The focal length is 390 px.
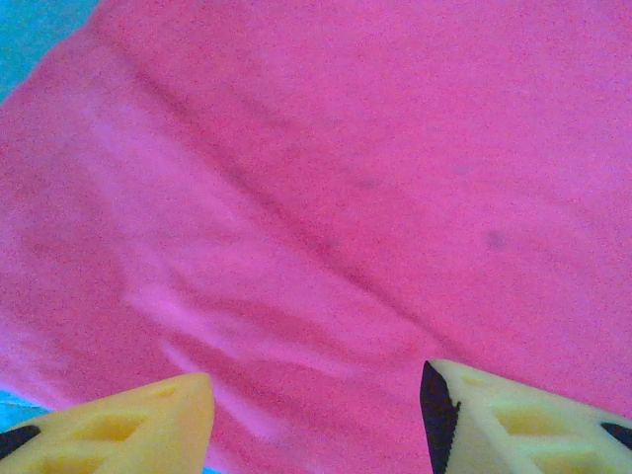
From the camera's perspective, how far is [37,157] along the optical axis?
155mm

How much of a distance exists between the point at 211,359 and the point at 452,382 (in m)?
0.128

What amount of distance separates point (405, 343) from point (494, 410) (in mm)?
135

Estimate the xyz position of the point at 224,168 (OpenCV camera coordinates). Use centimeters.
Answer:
(-3.8, -3.1, 17.2)

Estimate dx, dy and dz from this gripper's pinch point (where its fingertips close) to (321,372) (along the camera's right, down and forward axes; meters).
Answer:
(0.004, 0.032, 0.098)

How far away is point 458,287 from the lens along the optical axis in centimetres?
20.6

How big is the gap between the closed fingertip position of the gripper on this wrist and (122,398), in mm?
42

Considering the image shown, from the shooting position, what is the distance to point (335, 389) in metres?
0.194

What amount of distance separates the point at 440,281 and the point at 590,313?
0.339 feet

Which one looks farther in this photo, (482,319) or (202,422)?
(482,319)

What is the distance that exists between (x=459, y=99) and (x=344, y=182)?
0.075 meters

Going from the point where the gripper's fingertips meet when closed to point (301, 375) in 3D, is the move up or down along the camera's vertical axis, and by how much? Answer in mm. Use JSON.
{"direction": "down", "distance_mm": 33}

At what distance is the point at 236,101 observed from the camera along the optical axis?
0.171 meters

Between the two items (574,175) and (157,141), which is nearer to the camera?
(157,141)

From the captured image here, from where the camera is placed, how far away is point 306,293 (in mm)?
187

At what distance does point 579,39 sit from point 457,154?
0.097 metres

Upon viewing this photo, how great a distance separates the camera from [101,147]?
0.160 m

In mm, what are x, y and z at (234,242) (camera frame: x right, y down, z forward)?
(-35, 2, 176)

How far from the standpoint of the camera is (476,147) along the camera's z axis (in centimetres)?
20.1

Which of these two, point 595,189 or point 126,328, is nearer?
point 126,328

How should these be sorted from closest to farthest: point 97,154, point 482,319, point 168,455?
1. point 168,455
2. point 97,154
3. point 482,319

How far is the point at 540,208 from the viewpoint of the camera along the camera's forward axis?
214mm

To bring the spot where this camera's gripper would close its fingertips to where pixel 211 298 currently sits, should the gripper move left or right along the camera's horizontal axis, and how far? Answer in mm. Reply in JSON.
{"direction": "left", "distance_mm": 46}

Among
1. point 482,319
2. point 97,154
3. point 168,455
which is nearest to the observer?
point 168,455

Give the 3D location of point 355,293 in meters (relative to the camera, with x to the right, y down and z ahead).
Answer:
(0.022, 0.028, 0.192)

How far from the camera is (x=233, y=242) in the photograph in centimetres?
17.6
